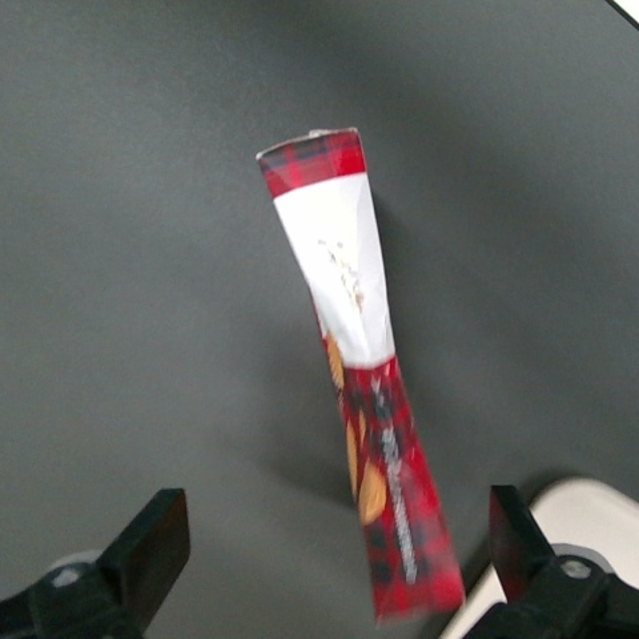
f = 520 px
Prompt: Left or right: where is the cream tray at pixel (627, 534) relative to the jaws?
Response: right

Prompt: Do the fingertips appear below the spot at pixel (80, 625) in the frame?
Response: no

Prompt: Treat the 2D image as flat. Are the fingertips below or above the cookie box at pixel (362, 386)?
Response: below

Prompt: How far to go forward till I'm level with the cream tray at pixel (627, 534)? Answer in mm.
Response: around 154 mm

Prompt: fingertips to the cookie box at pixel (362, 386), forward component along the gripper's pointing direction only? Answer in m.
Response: around 0.053 m

